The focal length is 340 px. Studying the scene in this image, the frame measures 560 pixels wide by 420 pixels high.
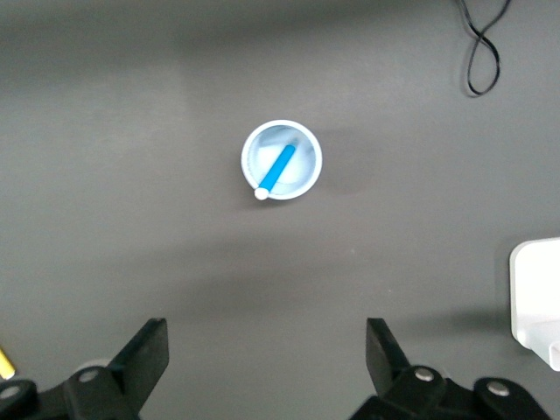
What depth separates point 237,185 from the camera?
0.501m

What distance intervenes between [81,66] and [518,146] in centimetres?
62.6

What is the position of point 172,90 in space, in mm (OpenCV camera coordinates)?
(-155, -171, 478)

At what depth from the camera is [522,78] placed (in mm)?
450

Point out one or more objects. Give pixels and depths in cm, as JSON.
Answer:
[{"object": "blue marker", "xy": [276, 171], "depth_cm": 43.9}, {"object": "blue cup", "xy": [305, 162], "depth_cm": 47.5}]

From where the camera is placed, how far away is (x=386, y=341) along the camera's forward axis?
125 mm

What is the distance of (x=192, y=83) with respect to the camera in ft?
1.556

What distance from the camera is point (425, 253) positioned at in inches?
19.96

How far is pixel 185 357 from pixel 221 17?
20.70 inches

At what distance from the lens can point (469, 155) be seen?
474 mm

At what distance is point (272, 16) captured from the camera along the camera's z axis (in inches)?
17.73

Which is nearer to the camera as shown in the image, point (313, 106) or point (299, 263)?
point (313, 106)

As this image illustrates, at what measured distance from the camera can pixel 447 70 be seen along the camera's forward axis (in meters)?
0.453

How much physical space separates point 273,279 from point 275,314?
0.196ft

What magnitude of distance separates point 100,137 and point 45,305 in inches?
11.93

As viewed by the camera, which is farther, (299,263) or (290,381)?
(290,381)

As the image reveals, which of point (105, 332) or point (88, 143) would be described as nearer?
point (88, 143)

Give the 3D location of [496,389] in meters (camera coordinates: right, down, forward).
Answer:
(0.060, 0.050, 0.094)
